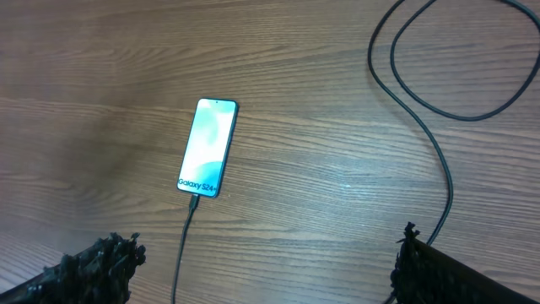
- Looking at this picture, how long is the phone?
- About 15.6 centimeters.
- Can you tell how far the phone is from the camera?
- About 44.9 centimeters.
